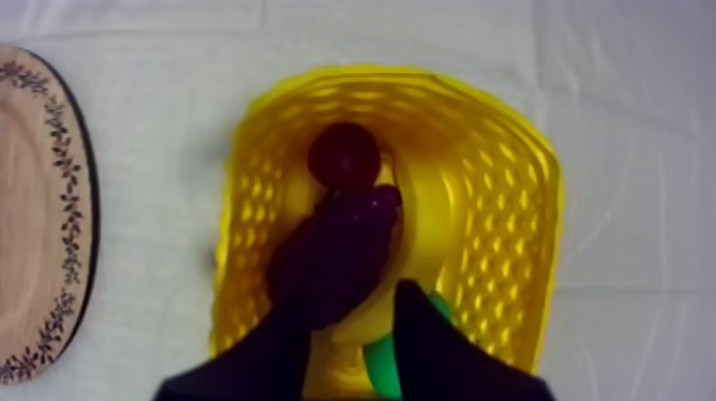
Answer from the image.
Prompt: How much distance lies between the surface at (434, 266) and the spot near (400, 251), point to point?
Response: Around 3.0 cm.

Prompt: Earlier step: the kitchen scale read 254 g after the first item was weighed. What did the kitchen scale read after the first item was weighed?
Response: 254 g

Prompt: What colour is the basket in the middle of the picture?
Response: The basket is yellow.

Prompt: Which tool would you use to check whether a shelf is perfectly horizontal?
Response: A spirit level

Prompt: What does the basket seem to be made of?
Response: Plastic, by the look of it

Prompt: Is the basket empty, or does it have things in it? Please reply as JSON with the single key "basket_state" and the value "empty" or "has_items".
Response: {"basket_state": "has_items"}

